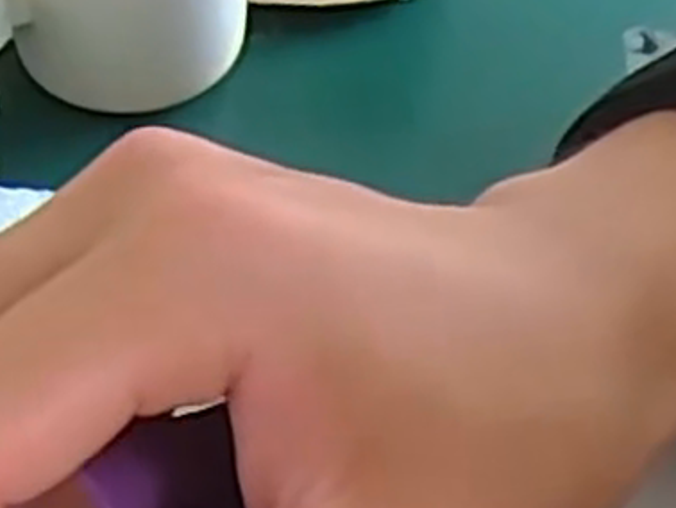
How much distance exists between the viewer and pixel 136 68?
0.31m

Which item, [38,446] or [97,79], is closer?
[38,446]

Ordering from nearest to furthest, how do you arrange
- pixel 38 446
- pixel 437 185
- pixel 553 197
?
pixel 38 446 → pixel 553 197 → pixel 437 185

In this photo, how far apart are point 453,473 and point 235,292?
3.7cm

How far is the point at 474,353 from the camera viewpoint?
173 millimetres

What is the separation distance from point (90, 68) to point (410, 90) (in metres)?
0.10

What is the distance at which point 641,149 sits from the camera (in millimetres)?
243

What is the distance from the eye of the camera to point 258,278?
15.2 centimetres

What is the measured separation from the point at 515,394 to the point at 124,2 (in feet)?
0.53

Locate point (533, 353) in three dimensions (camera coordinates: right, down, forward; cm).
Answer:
(2.5, 1.3, 18.1)

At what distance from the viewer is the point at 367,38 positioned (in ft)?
1.19

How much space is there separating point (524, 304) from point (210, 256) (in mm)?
50

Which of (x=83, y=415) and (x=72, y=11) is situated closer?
(x=83, y=415)

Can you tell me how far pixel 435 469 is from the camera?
0.17 meters

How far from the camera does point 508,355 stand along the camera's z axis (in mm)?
177

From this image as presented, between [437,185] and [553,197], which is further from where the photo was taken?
[437,185]

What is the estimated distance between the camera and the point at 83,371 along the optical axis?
0.15 meters

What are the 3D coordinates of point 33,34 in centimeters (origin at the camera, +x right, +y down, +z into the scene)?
(-7.0, -5.1, 30.9)

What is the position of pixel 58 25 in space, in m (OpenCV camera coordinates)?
(-0.063, -0.052, 0.305)

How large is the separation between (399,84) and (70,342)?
228 mm

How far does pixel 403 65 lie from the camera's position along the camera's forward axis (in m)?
0.37

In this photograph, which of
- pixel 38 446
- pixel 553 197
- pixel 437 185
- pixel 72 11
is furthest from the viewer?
pixel 437 185

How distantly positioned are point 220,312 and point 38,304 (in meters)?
0.02
